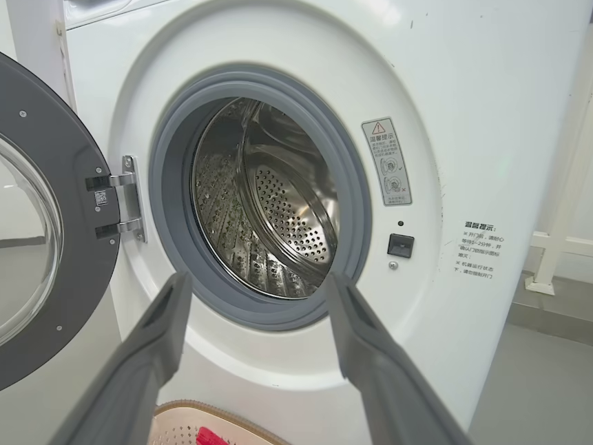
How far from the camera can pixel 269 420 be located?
498mm

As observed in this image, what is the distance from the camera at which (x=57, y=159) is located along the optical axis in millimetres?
435

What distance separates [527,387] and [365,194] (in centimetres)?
81.2

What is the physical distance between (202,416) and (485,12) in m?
0.631

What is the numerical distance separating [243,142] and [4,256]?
1.868 ft

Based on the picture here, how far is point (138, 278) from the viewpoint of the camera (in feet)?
1.873

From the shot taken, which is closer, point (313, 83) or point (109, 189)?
point (313, 83)

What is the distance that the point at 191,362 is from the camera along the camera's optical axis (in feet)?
1.818

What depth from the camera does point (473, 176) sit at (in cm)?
30.5

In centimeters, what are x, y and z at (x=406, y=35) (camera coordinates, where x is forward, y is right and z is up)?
(30.3, 8.8, 15.2)

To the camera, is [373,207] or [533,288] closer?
[373,207]

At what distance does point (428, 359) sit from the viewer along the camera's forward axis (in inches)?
14.10

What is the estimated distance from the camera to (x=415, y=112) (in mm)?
317

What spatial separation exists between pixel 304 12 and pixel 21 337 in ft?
1.804

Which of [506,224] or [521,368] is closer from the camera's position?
[506,224]

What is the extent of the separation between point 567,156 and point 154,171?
114.2 centimetres

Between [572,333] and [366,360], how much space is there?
1.285 meters

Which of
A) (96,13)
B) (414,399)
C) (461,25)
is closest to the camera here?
(414,399)

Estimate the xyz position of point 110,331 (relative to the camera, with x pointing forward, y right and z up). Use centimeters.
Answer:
(93.5, -56.4, -33.0)

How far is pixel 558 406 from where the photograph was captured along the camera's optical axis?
808mm

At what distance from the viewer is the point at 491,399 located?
0.804m

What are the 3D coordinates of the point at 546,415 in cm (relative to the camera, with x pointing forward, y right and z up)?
(77.9, 56.0, -43.2)

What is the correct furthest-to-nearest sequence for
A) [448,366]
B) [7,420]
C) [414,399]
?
[7,420] → [448,366] → [414,399]
